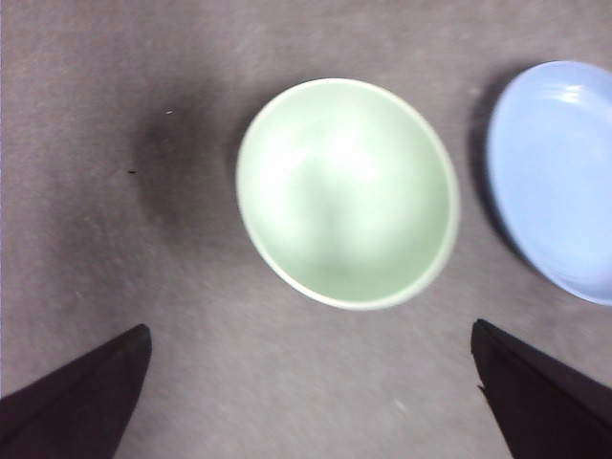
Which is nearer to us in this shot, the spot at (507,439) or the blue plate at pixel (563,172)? The spot at (507,439) is closer to the camera.
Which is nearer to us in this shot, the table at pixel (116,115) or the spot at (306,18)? The table at pixel (116,115) is closer to the camera.
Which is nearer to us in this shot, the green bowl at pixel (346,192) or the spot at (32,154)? The spot at (32,154) is closer to the camera.
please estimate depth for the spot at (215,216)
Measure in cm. About 28.3cm.
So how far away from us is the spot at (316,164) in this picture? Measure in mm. Approximately 305mm.
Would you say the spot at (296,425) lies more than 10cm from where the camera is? Yes
